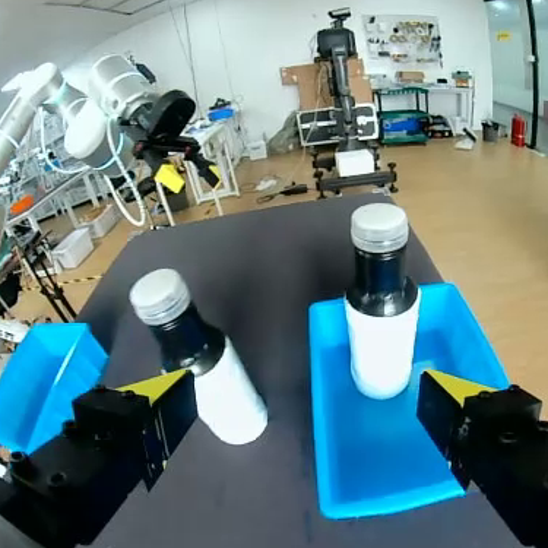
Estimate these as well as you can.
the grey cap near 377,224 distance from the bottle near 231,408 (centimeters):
19.6
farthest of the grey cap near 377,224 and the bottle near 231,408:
bottle
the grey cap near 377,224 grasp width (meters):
0.039
